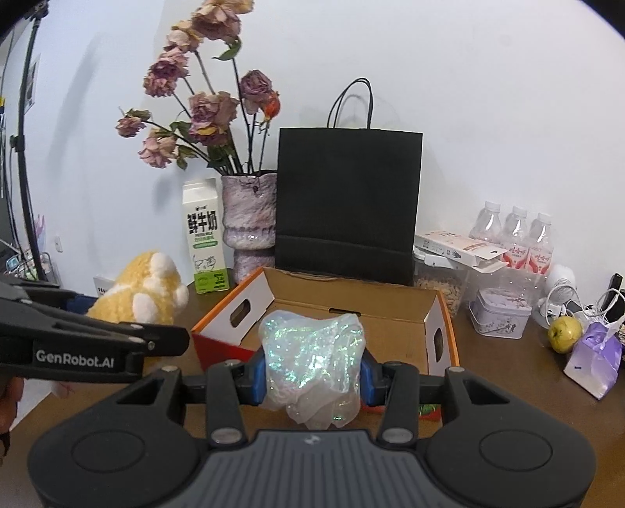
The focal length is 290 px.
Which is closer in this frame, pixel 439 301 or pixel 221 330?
pixel 221 330

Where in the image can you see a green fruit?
[565, 334]

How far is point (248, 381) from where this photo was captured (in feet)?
0.310

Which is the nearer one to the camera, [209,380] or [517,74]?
[209,380]

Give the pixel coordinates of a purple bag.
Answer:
[594, 360]

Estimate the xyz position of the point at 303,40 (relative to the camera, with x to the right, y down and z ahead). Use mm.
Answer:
(-21, -511, 457)

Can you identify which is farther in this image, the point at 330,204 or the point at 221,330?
the point at 330,204

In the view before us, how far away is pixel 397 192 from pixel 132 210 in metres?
0.814

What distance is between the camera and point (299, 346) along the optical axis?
12.1 centimetres

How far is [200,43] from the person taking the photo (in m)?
0.504

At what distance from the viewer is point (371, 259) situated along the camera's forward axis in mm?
500

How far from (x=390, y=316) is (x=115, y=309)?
1.479 feet

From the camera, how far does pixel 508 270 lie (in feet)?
1.568

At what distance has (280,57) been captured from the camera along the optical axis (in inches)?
19.21

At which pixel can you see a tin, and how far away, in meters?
(500,313), 0.433 meters

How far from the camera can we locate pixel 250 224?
1.763 feet

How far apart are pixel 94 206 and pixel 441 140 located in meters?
1.159

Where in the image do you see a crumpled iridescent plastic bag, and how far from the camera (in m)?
[313,352], 0.118 m

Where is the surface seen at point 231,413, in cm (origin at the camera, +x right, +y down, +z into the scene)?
(-2.0, 3.3, 6.5)

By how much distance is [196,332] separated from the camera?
0.349m

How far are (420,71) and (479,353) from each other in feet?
1.733
